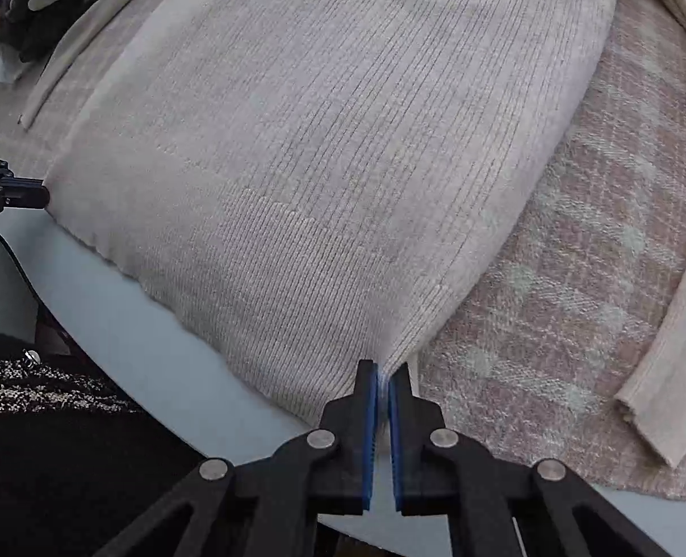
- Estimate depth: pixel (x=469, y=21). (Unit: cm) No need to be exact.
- around 13 cm
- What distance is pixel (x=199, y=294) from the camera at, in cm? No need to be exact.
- around 17 cm
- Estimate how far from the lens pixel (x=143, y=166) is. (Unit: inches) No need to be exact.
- around 7 in
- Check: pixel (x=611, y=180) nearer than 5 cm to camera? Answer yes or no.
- no
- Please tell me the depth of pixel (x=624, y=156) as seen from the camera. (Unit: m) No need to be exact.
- around 0.12 m
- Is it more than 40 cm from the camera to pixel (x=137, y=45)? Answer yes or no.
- no
